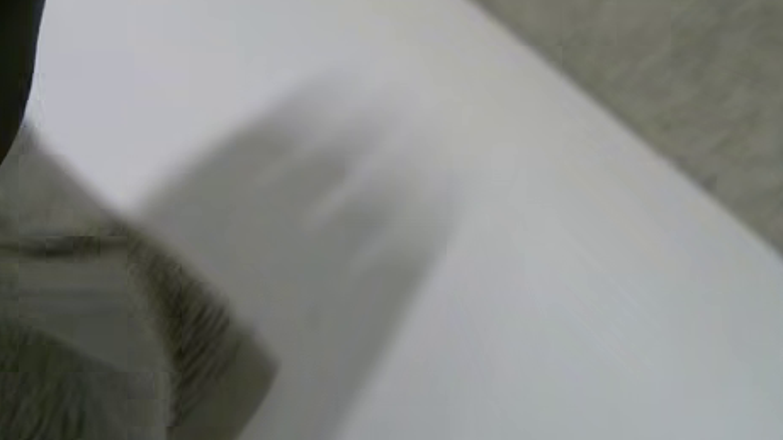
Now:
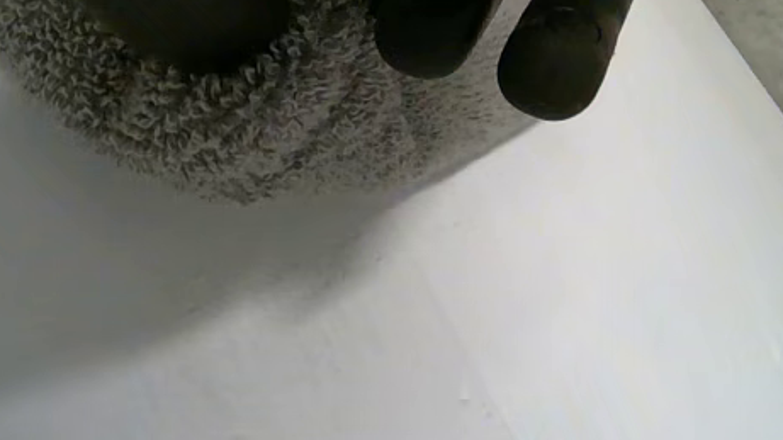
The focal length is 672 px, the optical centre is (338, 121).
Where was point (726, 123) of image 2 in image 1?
[373, 29]
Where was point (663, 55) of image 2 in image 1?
out of view
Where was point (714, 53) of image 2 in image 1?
out of view
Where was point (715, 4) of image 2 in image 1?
out of view
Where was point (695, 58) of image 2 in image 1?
out of view
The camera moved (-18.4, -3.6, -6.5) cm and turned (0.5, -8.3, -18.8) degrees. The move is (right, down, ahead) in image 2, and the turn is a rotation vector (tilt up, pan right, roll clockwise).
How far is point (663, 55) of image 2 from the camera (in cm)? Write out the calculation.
Match in image 1: out of view, so can't triangulate
Depth by eye: about 48.7 cm
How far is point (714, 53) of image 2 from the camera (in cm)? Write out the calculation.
Match in image 1: out of view, so can't triangulate
Depth by eye: about 55.0 cm
